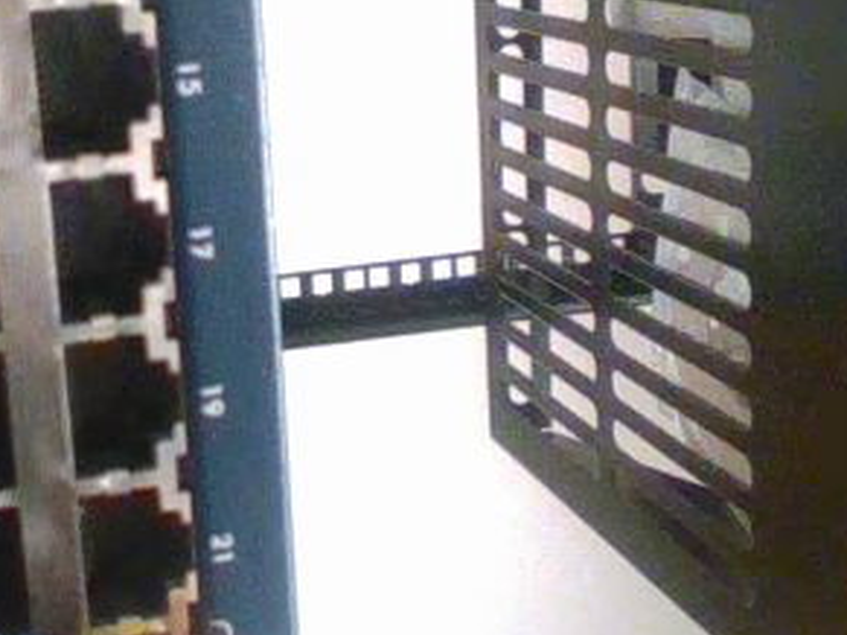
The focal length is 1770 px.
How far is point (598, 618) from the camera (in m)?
2.850
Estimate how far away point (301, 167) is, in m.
0.909
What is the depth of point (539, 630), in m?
2.848
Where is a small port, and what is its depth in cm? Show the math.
Pixel: (126, 400)
Endpoints: (116, 339), (132, 466)
Span in the image = √((132 - 116)² + (466 - 339)²) = 128 px
Real span ≈ 1.2 cm
Depth = focal length · real span / span in the image = 1770 · 1.2 / 128 = 16.6 cm
